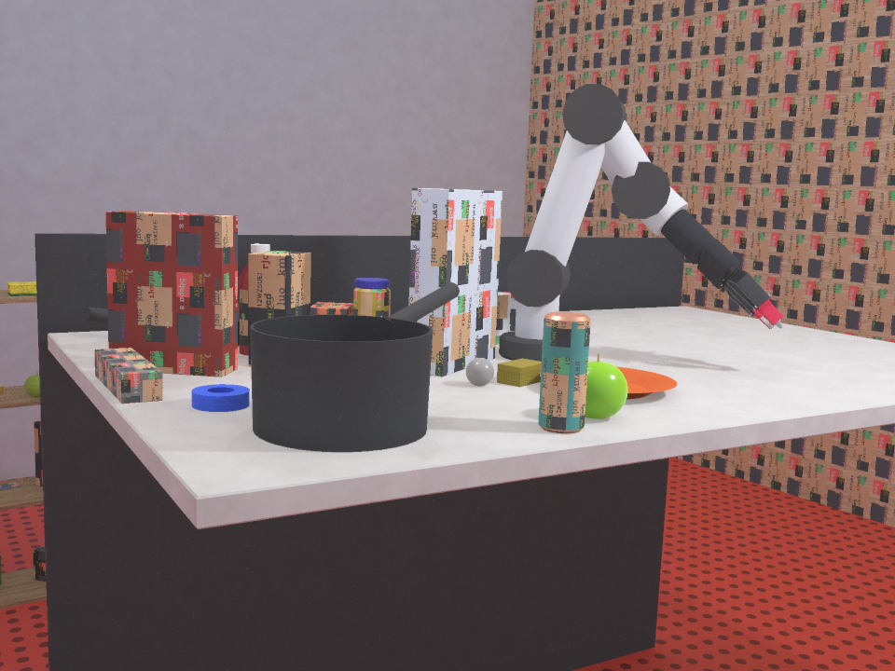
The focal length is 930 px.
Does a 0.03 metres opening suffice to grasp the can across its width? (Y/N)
N

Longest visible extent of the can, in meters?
0.14

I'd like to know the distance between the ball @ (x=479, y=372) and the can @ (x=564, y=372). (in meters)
0.25

